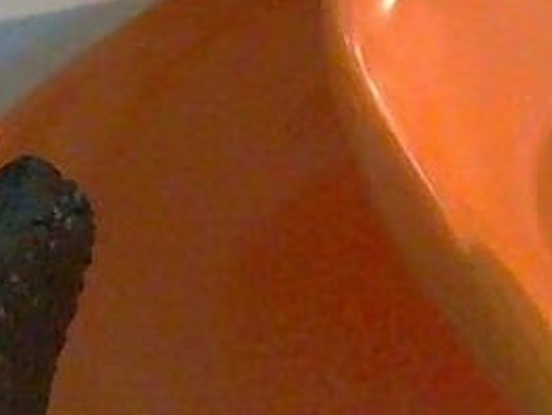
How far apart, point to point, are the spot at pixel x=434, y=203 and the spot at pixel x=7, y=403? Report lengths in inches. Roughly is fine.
Around 2 inches
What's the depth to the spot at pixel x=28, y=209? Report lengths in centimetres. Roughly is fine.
Around 9 centimetres
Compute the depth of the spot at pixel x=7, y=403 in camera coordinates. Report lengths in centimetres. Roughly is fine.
Around 8 centimetres
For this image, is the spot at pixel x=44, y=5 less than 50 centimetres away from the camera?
Yes
